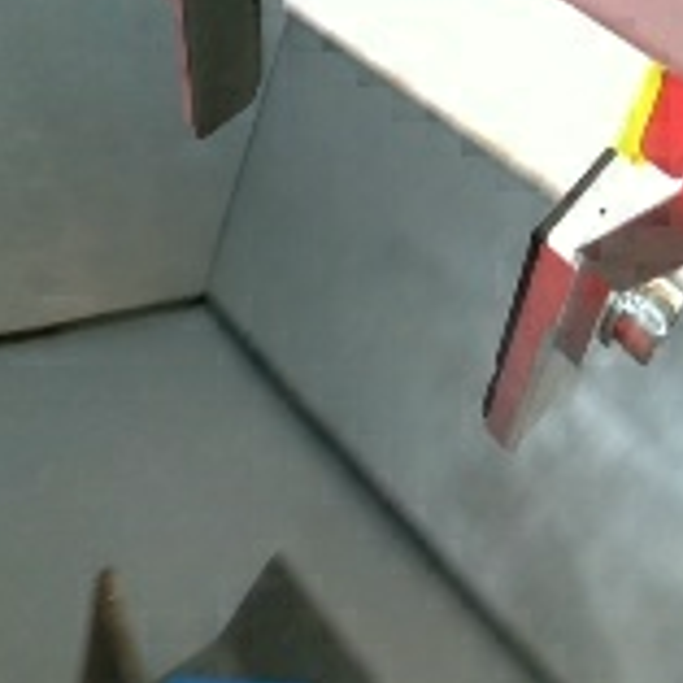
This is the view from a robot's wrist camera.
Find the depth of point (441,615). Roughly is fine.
Around 0.39 m.
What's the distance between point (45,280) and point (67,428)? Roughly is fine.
roughly 0.09 m
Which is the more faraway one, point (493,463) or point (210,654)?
Point (493,463) is the farther one.
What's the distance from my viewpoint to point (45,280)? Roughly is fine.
Close to 0.43 m.
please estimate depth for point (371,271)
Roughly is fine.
0.49 m, roughly.
